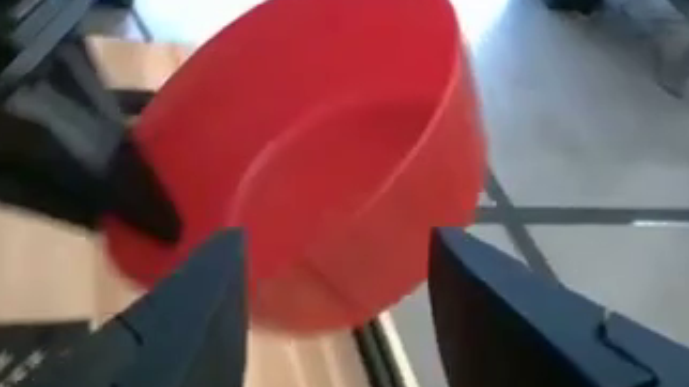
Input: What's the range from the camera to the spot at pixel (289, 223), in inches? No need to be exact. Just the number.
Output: 9
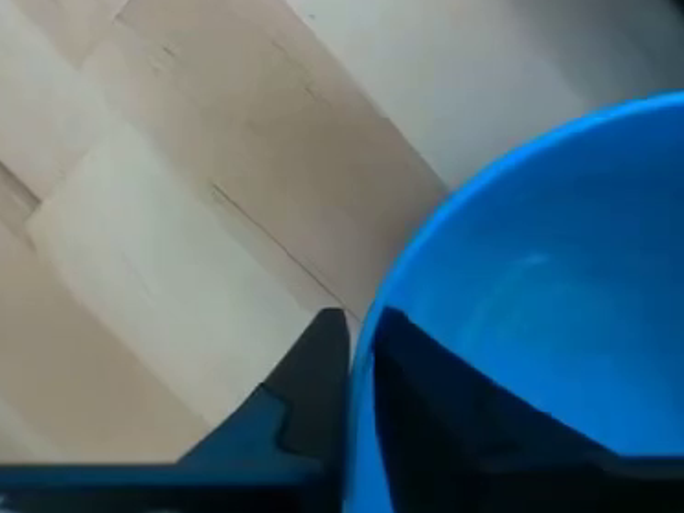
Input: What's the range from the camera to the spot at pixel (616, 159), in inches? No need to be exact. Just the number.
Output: 4
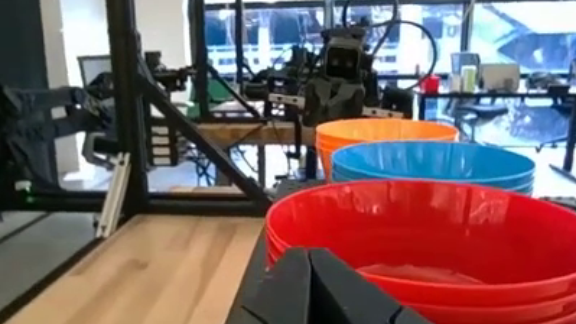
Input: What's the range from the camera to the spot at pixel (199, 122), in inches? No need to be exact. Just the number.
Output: 76
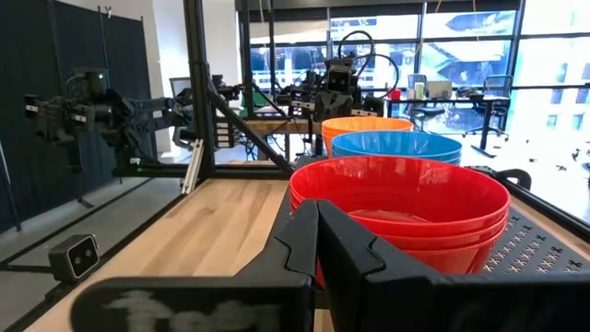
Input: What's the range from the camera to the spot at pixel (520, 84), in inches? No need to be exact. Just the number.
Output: 183
